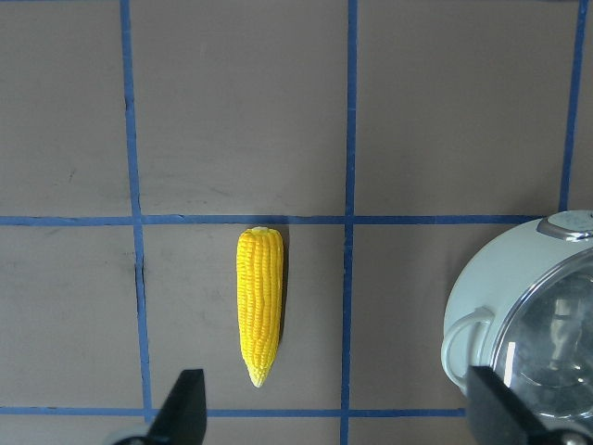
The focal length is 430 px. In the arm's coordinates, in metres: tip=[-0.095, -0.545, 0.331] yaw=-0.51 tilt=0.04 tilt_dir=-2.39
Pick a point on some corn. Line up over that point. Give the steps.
Corn: pixel (260, 249)
Spot straight below the gripper: (313, 232)
Error right in the picture ≈ -0.056 m
Error up in the picture ≈ -0.009 m
Picture right, in the arm's axes = (cos(yaw), sin(yaw)) = (cos(-0.51), sin(-0.51)) = (0.873, -0.488)
Picture up, in the arm's axes = (-sin(yaw), cos(yaw)) = (0.488, 0.873)
Move = error right * picture right + error up * picture up = -0.056 * (0.873, -0.488) + (-0.009) * (0.488, 0.873) = (-0.053, 0.019) m
Target = tip + move = (-0.095, -0.545) + (-0.053, 0.019) = (-0.148, -0.526) m
Length of the move = sqrt((-0.053)^2 + 0.019^2) = 0.056 m
Already lined up (within 0.02 m)? 0.056 >= 0.02, so no
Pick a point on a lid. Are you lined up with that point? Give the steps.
Lid: pixel (544, 345)
Spot straight below the gripper: (313, 232)
Error right in the picture ≈ 0.241 m
Error up in the picture ≈ -0.113 m
Picture right, in the arm's axes = (cos(yaw), sin(yaw)) = (cos(-0.51), sin(-0.51)) = (0.873, -0.488)
Picture up, in the arm's axes = (-sin(yaw), cos(yaw)) = (0.488, 0.873)
Move = error right * picture right + error up * picture up = 0.241 * (0.873, -0.488) + (-0.113) * (0.488, 0.873) = (0.155, -0.216) m
Target = tip + move = (-0.095, -0.545) + (0.155, -0.216) = (0.060, -0.761) m
Length of the move = sqrt(0.155^2 + (-0.216)^2) = 0.266 m
Lined up (within 0.02 m)? 0.266 >= 0.02, so no
